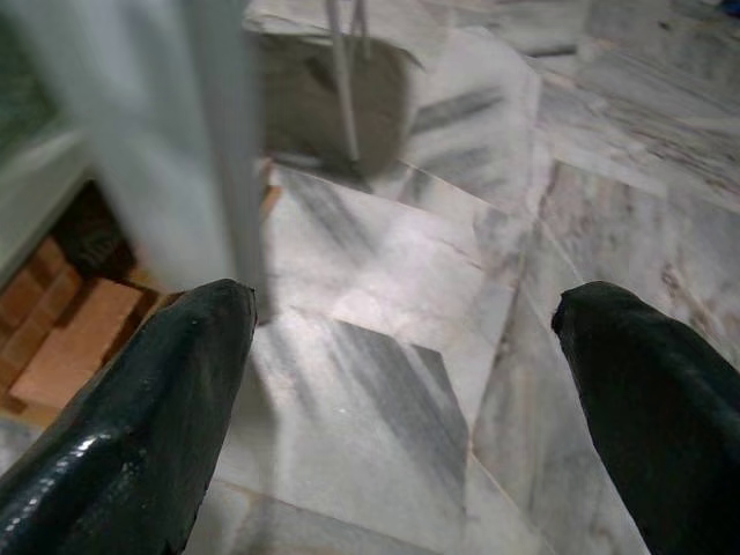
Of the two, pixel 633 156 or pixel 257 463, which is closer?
pixel 257 463

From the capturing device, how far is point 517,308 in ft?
3.101

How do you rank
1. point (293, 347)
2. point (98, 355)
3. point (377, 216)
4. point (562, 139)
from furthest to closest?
point (562, 139) → point (377, 216) → point (293, 347) → point (98, 355)

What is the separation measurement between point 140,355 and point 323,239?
2.917 feet

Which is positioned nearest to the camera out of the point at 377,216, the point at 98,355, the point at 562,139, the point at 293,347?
the point at 98,355

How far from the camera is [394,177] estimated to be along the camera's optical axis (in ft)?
3.532

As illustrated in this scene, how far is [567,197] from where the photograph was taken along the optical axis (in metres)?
1.142

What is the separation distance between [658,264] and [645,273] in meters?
0.053

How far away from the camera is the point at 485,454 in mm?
789

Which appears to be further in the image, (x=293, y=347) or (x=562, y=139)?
(x=562, y=139)

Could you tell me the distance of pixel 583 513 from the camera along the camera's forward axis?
2.502 ft

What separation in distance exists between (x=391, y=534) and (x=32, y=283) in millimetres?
625

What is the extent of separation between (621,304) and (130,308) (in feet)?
2.585

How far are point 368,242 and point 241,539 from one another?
0.565 meters

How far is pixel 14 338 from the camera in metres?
0.627

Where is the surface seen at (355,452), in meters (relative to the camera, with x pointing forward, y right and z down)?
(0.753, -0.025, 0.290)

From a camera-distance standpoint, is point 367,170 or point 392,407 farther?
point 367,170

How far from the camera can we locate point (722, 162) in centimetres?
132.6

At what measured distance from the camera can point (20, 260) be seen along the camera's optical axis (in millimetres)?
563

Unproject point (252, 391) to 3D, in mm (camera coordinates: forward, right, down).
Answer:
(774, -196, 196)

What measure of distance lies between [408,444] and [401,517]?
11.0cm

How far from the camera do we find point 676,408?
0.211 ft

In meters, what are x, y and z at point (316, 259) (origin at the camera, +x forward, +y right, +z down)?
(0.923, -0.108, -0.026)
